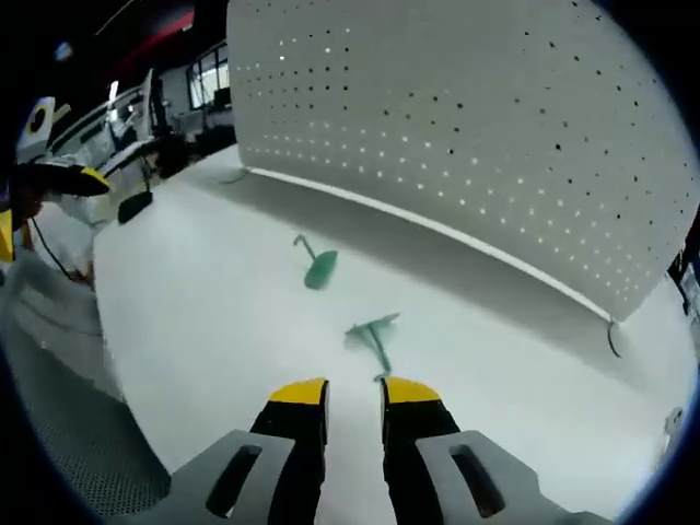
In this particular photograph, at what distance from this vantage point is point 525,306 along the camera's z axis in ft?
0.636

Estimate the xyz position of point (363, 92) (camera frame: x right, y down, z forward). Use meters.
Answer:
(0.010, -0.195, 0.198)

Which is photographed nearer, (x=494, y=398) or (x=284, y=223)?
(x=494, y=398)

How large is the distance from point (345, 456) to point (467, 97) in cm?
30.3

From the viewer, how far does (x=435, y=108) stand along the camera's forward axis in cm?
17.6

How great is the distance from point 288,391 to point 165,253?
0.915 feet

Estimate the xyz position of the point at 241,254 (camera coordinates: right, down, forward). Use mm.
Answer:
(-125, -18, 234)

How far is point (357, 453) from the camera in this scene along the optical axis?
0.376 ft

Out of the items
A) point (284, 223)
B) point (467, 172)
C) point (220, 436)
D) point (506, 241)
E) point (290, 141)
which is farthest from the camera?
point (290, 141)

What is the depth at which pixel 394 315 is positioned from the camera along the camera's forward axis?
0.188 metres

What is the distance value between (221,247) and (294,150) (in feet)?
0.579

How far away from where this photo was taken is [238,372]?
148 mm

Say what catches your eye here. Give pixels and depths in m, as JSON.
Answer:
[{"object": "large white perforated panel", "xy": [469, 141], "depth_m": 0.181}, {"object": "smooth white tabletop", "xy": [198, 328], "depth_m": 0.169}]

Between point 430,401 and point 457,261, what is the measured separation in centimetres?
18.8

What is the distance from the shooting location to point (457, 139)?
0.612 feet

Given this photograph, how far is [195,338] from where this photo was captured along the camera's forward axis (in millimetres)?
162

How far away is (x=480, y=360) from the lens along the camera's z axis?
15.9 cm
